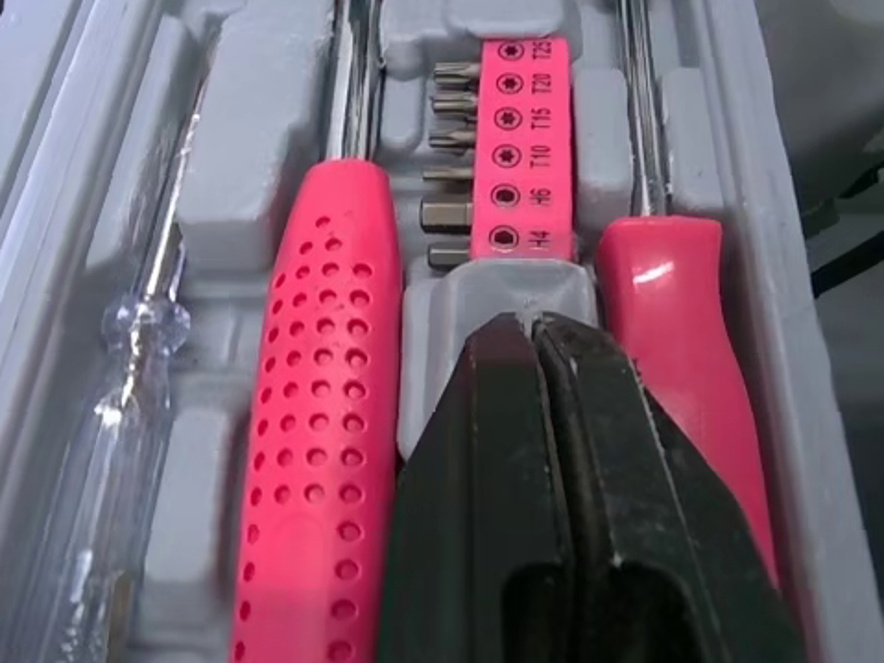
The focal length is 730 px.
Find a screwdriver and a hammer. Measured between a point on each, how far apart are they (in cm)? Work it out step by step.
Screwdriver: pixel (656, 255), depth: about 11.1 cm
Hammer: pixel (320, 481), depth: about 9.6 cm
Difference across the image: about 5.7 cm
Depth difference = 11.1 - 9.6 = 1.5 cm
Straight-line distance = sqrt(difference across the image^2 + depth difference^2) = sqrt(5.7^2 + 1.5^2) = 5.9 cm
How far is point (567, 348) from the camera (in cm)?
8.4
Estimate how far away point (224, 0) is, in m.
0.144
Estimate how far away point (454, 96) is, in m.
0.132
